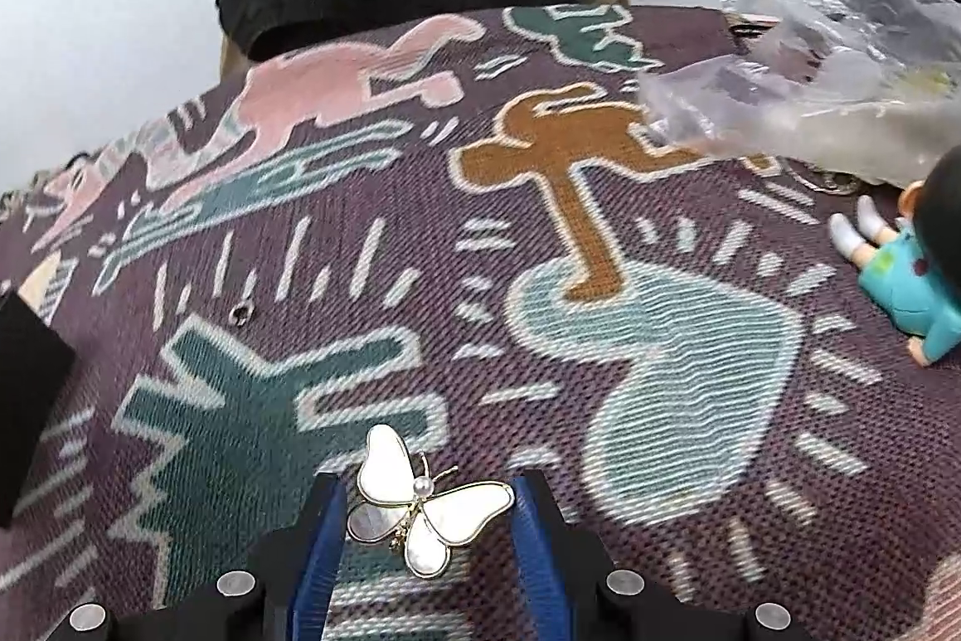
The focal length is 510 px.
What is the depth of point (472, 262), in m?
0.214
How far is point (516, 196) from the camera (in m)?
0.237
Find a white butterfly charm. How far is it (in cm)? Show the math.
Pixel: (402, 510)
Edge pixels: (357, 478), (475, 537)
Apparent span = √((475 - 357)² + (537 - 478)²) = 132 px
True span ≈ 3.4 cm
Distance from the camera = focal length × true span / apparent span = 510 × 3.4 / 132 = 13.1 cm
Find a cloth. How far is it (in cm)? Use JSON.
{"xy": [462, 244], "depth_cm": 22.4}
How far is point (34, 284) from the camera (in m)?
0.341
